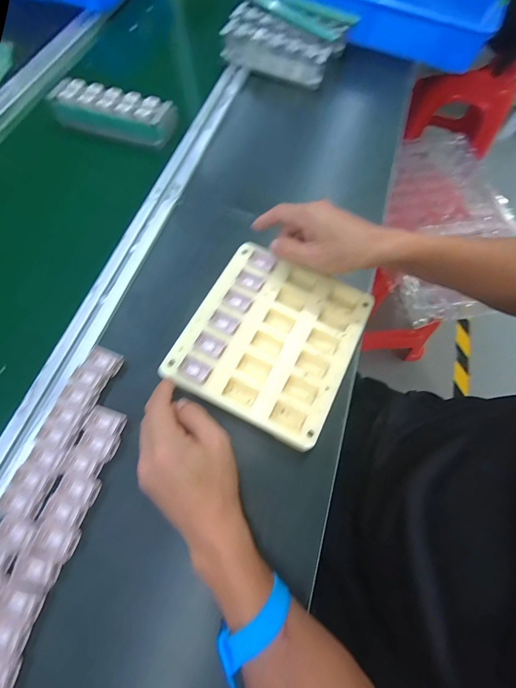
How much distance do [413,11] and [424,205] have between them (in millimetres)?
357

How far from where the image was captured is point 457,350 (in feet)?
3.876

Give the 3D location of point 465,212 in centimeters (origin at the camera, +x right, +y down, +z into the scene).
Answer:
(51.3, -32.5, 81.7)

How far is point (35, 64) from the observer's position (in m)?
0.657

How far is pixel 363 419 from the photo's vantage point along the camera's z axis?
0.436 meters

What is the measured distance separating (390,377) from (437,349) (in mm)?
200

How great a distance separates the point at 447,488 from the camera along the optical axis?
0.967ft

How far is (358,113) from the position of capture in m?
0.676

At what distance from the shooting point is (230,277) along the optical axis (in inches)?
15.93

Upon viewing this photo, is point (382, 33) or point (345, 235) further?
point (382, 33)

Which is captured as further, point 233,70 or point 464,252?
point 233,70

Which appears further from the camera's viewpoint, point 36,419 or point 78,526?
point 36,419

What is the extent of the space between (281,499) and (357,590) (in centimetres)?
12.7

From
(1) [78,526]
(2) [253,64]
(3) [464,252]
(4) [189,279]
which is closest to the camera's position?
(1) [78,526]

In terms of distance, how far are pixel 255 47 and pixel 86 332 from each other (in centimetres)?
59.5

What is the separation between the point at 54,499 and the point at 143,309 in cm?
22.0

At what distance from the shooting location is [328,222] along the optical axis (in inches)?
13.71

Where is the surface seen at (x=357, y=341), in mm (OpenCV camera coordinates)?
(114, -3, 381)

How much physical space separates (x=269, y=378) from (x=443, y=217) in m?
0.723

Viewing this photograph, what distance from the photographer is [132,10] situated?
70.7 centimetres

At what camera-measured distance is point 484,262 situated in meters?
0.337

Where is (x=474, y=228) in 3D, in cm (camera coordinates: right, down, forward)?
(52.3, -28.0, 80.2)

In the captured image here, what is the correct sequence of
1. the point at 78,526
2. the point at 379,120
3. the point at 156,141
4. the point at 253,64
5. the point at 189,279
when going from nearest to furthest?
1. the point at 78,526
2. the point at 189,279
3. the point at 156,141
4. the point at 253,64
5. the point at 379,120
